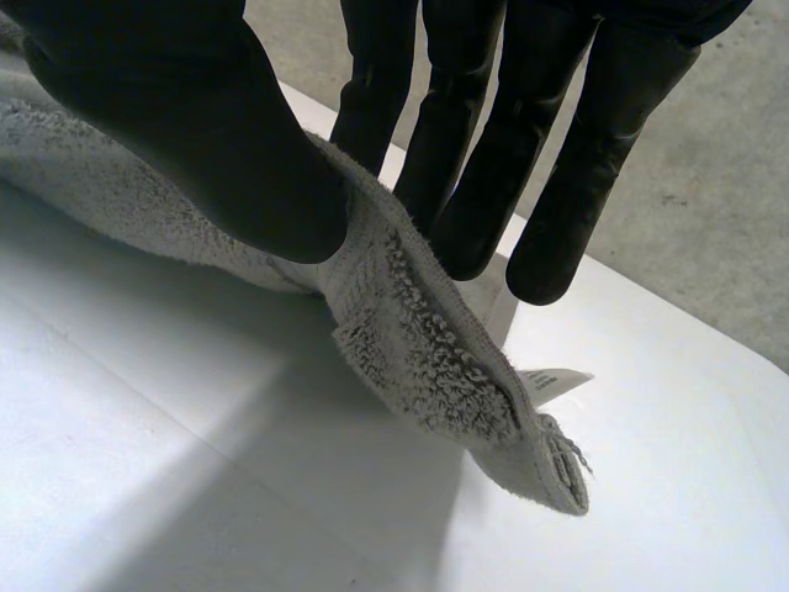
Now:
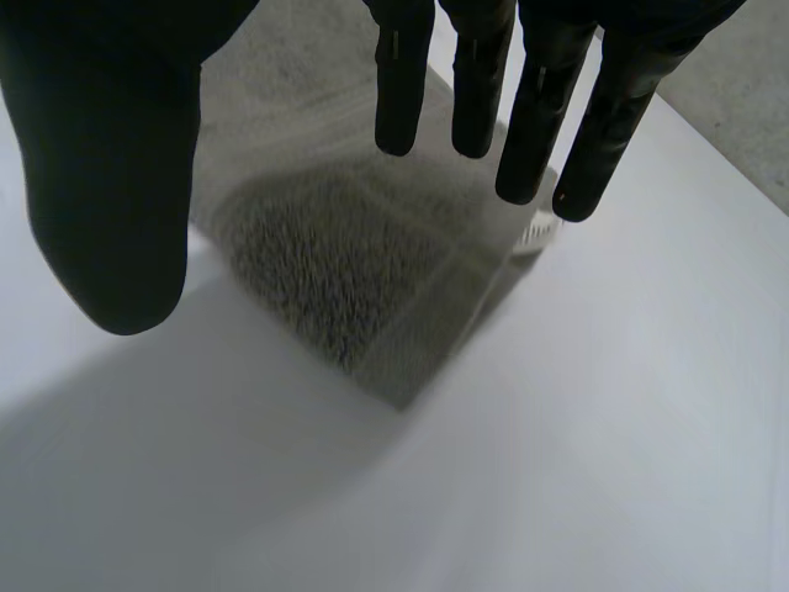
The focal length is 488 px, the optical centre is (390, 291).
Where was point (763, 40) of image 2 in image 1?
[625, 183]
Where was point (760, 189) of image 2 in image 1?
[666, 300]
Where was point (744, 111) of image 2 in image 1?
[630, 239]
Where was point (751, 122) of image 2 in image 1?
[640, 247]
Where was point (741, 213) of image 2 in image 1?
[667, 337]
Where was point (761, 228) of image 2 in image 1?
[688, 346]
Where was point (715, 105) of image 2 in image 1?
[606, 237]
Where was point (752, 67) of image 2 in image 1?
[624, 204]
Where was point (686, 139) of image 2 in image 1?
[594, 275]
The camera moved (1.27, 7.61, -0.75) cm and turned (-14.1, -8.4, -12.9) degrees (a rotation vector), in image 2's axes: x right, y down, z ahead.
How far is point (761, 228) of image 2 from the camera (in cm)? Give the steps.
Same point in image 1: (688, 346)
Lens distortion: small
Without the rotation = (688, 346) rotated by (14.1, 8.4, 12.9) degrees = (782, 306)
Parallax in y = 306 − 228 = 78 px
Pixels from centre = 306 − 291 = 15 px
Depth = (focal length × move down − pixels from centre × move ahead) ÷ parallax = (488 × 7.61 − 15 × (-0.75)) ÷ 78 = (3713.68 − (-11.25)) ÷ 78 = 3724.93 ÷ 78 = 47.8 cm
